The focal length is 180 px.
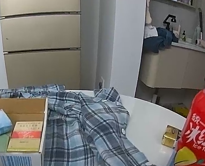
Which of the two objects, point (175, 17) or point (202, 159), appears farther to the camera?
point (175, 17)

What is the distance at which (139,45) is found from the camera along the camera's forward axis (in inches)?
55.80

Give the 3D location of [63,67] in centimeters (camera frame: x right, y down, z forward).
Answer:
(-26.8, -10.9, 125.6)

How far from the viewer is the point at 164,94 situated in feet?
7.110

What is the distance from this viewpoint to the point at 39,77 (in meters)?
1.238

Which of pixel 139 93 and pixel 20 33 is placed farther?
pixel 139 93

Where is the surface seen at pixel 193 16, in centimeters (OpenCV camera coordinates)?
(110.2, -82.3, 189.4)

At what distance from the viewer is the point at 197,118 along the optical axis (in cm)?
20.2

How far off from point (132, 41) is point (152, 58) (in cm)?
23.9

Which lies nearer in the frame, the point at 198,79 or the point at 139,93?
the point at 198,79

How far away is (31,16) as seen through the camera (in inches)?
42.37

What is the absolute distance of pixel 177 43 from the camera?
145.6 centimetres

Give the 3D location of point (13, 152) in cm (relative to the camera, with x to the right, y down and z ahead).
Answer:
(-14.4, 11.1, 25.8)

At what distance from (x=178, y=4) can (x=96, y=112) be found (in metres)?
1.947

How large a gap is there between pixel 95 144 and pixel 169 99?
211.9 centimetres

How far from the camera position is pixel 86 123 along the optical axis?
0.344 m

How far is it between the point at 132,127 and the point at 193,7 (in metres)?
2.015

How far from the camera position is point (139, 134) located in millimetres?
389

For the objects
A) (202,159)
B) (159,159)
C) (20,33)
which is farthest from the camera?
(20,33)

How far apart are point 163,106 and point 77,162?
6.656 feet

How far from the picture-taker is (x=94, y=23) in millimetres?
1728

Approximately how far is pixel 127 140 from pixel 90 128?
0.284ft

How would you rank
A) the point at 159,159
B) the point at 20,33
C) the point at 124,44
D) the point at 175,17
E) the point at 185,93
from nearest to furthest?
the point at 159,159 → the point at 20,33 → the point at 124,44 → the point at 175,17 → the point at 185,93
